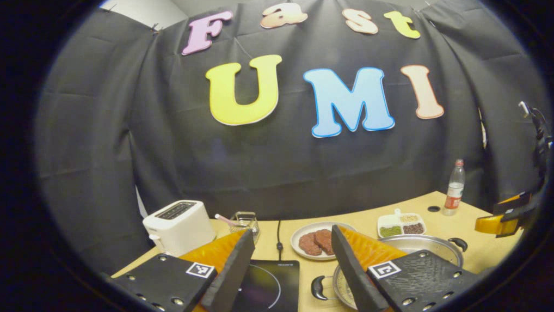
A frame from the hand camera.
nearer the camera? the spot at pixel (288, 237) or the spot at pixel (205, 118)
the spot at pixel (288, 237)
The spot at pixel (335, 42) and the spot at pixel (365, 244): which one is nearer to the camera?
the spot at pixel (365, 244)
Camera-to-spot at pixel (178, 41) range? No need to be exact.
0.74 metres
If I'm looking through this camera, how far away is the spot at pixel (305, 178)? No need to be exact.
0.73 metres
